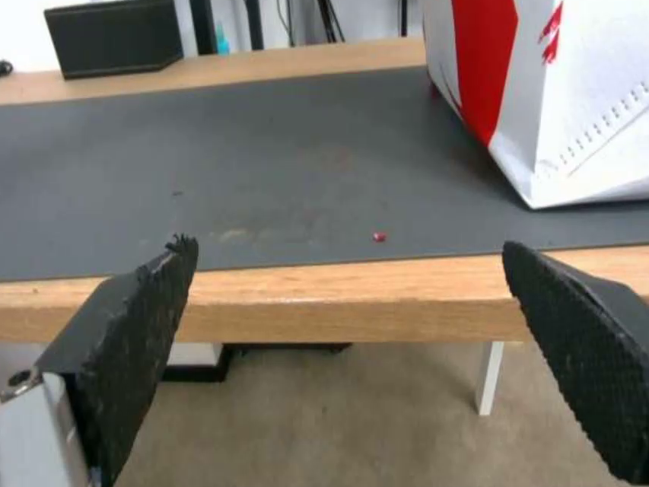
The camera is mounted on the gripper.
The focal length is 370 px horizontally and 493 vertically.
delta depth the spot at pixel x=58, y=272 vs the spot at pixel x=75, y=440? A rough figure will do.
approx. 7 inches
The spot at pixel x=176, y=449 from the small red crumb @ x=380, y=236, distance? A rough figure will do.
approx. 41 inches
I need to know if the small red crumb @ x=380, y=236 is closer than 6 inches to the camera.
no
